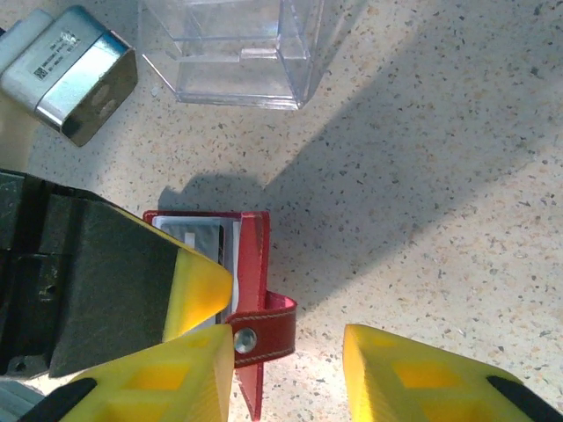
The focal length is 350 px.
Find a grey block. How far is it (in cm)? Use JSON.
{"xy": [75, 70], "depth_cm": 11.8}
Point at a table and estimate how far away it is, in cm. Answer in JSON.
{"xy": [422, 176], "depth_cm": 19.5}
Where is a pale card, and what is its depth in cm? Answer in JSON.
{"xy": [195, 236], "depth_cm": 24.0}
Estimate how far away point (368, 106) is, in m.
0.208
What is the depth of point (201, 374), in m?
0.064
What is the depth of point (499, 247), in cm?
17.9
